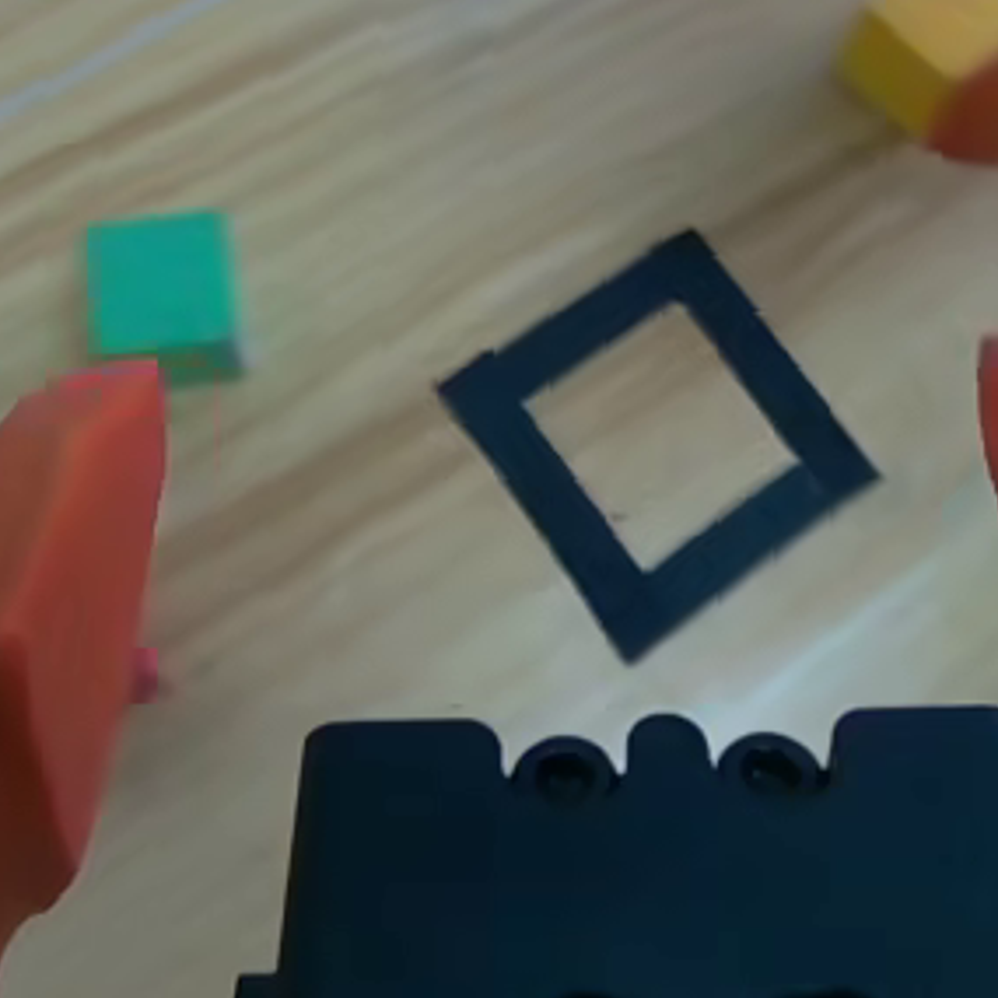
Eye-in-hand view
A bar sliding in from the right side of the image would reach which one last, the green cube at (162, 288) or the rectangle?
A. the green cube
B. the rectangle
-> A.
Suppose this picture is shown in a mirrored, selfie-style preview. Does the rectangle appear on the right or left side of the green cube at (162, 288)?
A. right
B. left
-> B.
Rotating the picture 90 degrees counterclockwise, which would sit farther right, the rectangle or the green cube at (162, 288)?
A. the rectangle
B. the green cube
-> A.
